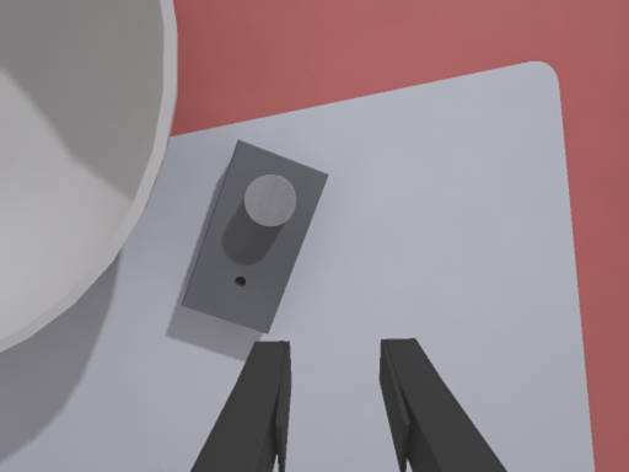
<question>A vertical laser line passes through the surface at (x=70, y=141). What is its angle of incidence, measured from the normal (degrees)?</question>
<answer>about 5°</answer>
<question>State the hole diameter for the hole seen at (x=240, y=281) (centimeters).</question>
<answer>about 0.4 centimetres</answer>
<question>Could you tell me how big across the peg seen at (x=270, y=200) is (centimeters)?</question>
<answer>about 1.7 centimetres</answer>
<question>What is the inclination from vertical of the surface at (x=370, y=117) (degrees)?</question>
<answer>about 90°</answer>
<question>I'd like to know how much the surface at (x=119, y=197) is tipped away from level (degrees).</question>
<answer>about 49°</answer>
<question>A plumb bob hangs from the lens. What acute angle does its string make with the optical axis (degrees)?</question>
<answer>about 10°</answer>
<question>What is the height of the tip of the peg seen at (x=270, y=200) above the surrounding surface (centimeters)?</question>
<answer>about 1.1 centimetres</answer>
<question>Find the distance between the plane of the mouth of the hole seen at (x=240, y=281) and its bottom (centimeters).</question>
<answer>about 0.7 centimetres</answer>
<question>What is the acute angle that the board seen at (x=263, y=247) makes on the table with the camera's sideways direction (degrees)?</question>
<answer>about 69°</answer>
